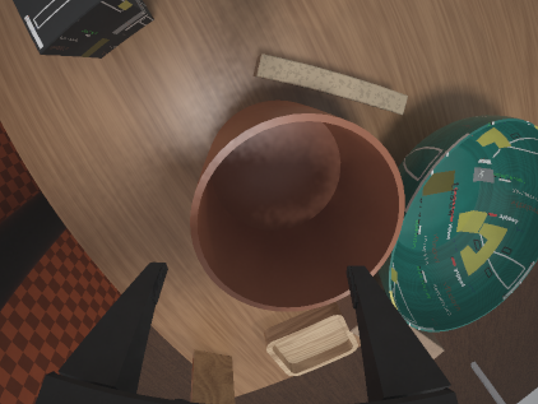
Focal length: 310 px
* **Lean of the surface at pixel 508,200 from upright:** 33°
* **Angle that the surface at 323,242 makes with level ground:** 89°
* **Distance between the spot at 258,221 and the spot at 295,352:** 184 mm
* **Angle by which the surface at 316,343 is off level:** 0°
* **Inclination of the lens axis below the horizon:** 66°
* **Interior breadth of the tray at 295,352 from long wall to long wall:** 66 mm
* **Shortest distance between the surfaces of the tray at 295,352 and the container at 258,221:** 103 mm
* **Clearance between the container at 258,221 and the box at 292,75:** 12 mm
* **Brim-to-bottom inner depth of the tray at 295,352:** 16 mm
